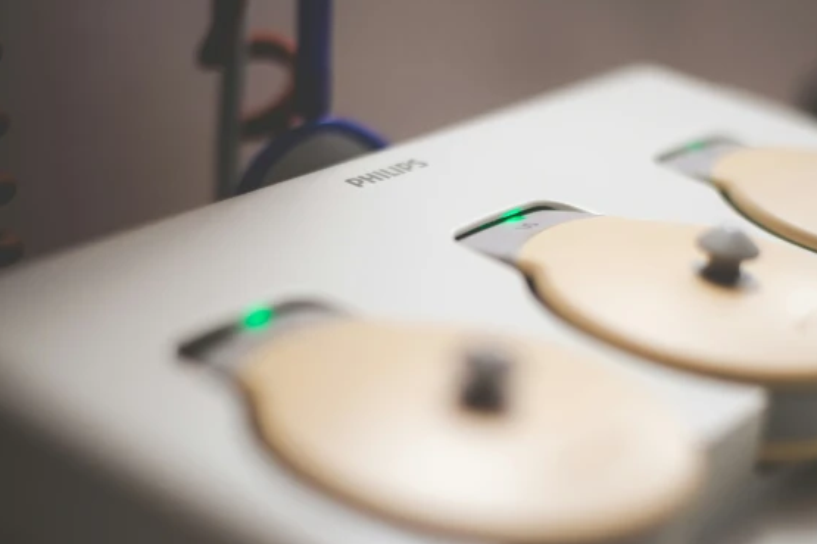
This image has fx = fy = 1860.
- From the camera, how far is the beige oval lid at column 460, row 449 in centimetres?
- 35.8 centimeters
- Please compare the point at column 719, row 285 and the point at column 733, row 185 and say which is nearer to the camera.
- the point at column 719, row 285
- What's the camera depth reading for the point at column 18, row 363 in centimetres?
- 38.7 centimeters
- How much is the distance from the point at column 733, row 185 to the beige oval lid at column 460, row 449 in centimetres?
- 16.4 centimeters
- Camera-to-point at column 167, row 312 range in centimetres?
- 40.9 centimeters
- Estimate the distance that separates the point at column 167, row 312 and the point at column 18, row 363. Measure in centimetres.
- 3.6 centimeters
